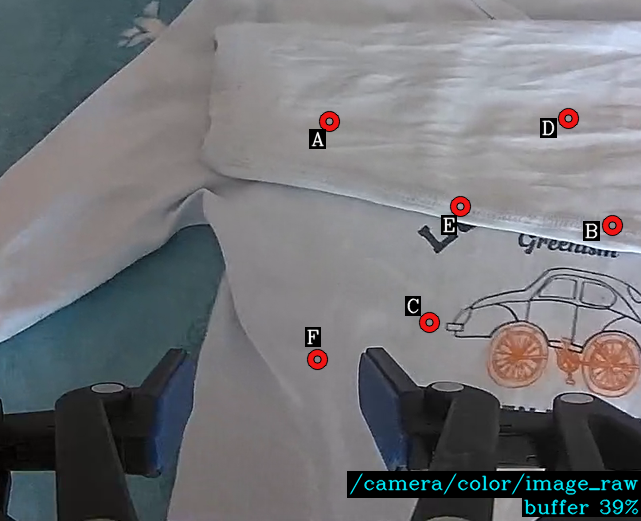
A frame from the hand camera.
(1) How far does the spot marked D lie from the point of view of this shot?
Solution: 24.3 cm
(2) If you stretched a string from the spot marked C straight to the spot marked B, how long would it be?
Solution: 8.9 cm
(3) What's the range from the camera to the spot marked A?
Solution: 27.1 cm
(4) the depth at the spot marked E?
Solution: 25.0 cm
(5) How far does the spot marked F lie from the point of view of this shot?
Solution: 25.6 cm
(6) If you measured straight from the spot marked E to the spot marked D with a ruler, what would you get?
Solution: 6.4 cm
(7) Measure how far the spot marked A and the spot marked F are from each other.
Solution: 10.8 cm
